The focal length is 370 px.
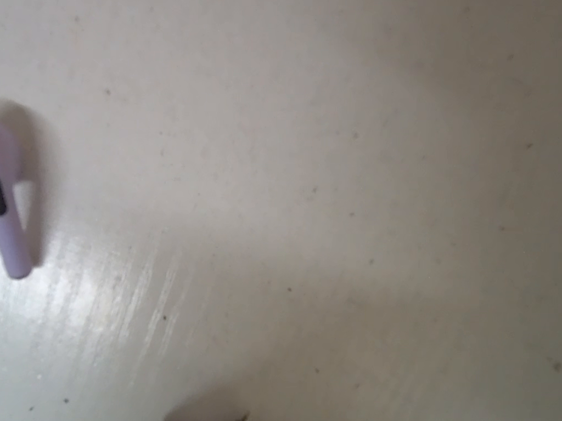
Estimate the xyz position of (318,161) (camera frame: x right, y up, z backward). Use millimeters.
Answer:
(7, 10, -87)

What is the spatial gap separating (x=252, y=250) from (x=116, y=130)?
4.0 centimetres

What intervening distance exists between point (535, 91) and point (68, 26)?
0.099m

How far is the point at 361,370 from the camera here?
0.318ft

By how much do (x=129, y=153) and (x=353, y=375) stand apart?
75 millimetres

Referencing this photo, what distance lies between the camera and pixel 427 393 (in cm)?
10.1

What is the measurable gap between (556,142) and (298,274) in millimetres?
62

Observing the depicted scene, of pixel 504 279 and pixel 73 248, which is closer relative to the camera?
pixel 73 248

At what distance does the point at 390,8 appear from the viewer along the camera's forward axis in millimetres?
86

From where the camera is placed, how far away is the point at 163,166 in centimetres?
7.9

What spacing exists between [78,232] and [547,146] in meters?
0.106

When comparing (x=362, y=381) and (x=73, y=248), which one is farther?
(x=362, y=381)

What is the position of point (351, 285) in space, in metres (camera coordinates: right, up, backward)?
(0.016, -0.017, -0.093)

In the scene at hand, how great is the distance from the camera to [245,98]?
0.266ft

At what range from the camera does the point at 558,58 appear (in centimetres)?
9.4

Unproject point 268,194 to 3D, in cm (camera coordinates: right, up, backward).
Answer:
(-0.3, 0.3, -8.5)

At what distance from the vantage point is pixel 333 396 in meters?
0.097

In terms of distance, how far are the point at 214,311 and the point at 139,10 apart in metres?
0.064

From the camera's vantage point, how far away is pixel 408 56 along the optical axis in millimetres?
88

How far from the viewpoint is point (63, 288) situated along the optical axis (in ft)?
0.257
